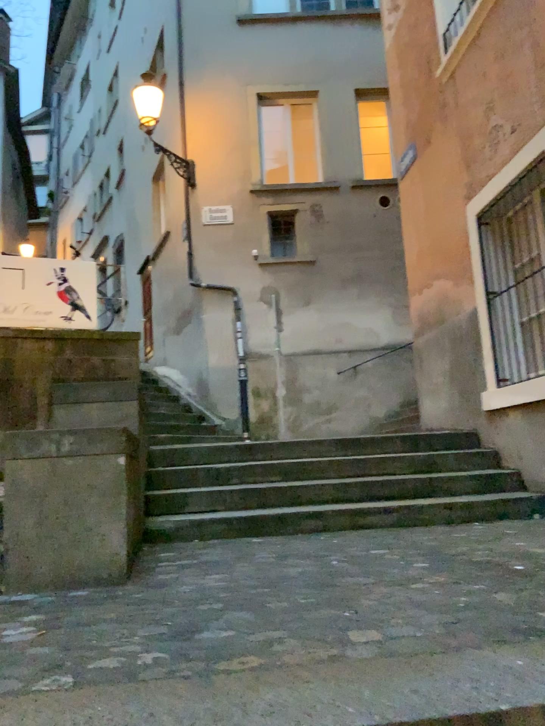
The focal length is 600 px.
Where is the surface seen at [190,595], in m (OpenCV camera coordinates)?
(-0.29, 0.87, 2.18)

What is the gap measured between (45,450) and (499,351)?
11.8ft

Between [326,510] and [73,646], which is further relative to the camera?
[326,510]

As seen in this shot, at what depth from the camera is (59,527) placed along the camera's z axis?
2.51 m

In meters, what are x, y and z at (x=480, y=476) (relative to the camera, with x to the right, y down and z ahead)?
(1.53, 0.89, 4.43)

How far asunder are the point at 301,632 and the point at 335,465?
119 inches

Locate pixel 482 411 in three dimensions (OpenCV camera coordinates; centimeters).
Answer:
(170, 45, 488)

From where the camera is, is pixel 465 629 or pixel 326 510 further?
pixel 326 510

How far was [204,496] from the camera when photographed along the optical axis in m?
4.26

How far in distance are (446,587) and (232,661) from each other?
968 millimetres

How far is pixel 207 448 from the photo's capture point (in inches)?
192

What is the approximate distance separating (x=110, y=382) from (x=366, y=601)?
7.91 feet

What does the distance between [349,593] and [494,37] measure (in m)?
4.32

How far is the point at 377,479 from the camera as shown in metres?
4.39

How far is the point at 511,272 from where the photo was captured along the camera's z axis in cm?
465

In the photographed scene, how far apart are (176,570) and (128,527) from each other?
0.33 meters

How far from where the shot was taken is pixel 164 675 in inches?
54.6

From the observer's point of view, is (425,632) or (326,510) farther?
(326,510)

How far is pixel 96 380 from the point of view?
389cm

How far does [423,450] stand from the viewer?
15.7 ft

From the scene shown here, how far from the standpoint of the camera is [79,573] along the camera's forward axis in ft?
8.14
